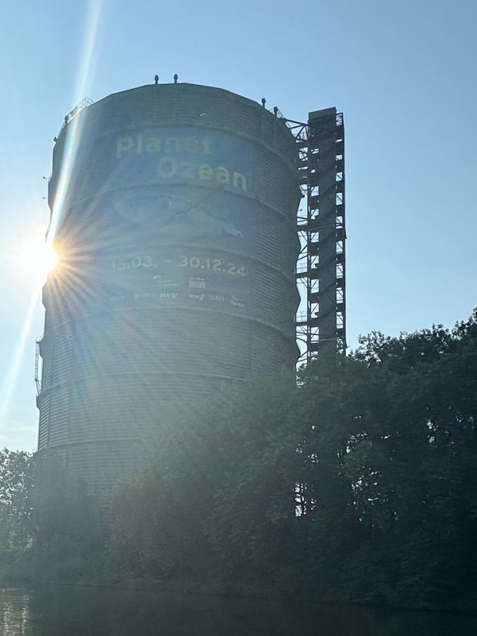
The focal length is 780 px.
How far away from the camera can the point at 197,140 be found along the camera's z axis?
71818 millimetres

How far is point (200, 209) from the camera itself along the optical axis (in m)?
68.9

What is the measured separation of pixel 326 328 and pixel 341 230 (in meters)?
10.2

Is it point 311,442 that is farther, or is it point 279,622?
point 311,442

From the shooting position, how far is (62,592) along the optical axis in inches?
1919

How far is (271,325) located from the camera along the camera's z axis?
69310 millimetres

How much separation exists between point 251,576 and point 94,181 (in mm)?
40546

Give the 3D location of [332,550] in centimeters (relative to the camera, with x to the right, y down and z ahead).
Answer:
(541, 1327, 4366)

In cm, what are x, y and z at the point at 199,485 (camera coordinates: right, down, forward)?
(-262, 1129, 5158)

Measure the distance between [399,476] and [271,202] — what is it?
37.6 m

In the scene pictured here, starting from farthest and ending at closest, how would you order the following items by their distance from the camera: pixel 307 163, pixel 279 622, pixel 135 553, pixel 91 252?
1. pixel 307 163
2. pixel 91 252
3. pixel 135 553
4. pixel 279 622

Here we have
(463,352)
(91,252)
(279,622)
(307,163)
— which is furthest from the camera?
(307,163)

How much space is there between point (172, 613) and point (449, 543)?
48.5ft

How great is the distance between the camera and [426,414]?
42.1 metres

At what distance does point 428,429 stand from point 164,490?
19211 mm

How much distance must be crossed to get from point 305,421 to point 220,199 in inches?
1141

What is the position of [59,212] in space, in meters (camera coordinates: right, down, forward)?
(-17.11, -9.64, 75.84)

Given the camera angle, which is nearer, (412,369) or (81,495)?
(412,369)

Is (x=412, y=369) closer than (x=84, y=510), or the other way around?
(x=412, y=369)

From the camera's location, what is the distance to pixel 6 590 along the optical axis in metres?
51.0

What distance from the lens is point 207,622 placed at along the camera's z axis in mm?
31171

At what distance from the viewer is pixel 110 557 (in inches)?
2204

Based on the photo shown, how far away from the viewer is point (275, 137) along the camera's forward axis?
77.9 m
